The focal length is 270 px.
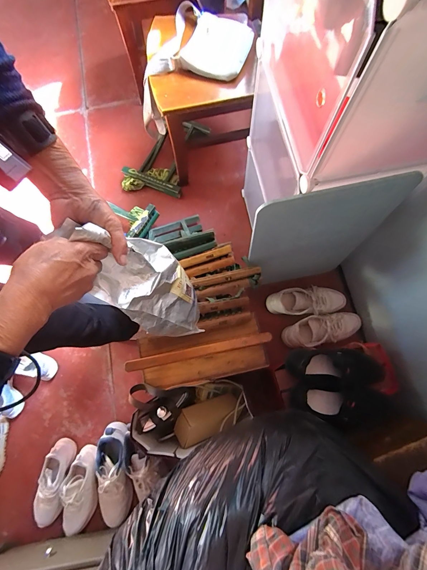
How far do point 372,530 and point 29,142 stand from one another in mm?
647

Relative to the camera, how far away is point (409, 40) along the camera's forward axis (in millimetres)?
314

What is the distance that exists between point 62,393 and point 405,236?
1.265 meters

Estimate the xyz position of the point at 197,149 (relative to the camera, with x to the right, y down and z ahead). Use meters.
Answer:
(-0.076, -0.648, 1.275)

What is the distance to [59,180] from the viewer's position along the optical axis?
32.7cm

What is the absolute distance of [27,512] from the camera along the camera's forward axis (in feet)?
3.024

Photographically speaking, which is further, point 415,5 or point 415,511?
point 415,511

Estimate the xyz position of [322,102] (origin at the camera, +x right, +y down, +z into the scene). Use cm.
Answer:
(17.7, -29.5, 43.0)

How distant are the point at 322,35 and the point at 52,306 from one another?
61.0cm

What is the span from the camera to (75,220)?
352 mm

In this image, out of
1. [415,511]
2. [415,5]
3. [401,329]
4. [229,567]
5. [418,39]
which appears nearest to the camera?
[415,5]

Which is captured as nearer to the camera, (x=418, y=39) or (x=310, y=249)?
(x=418, y=39)

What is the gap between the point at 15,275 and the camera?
0.274 meters

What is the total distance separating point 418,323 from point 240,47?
38.04 inches

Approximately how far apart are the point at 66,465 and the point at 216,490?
0.773m

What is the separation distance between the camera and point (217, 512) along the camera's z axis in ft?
1.326

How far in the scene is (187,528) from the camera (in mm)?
410

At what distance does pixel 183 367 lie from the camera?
2.601 ft

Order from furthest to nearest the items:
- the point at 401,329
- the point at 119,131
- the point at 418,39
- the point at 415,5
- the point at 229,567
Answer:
the point at 119,131 → the point at 401,329 → the point at 229,567 → the point at 418,39 → the point at 415,5

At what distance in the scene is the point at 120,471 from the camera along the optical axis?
859 millimetres

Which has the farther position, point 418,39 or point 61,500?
point 61,500

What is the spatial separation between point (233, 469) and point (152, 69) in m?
1.149

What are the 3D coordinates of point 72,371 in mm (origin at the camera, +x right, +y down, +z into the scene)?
(-552, 339, 1041)
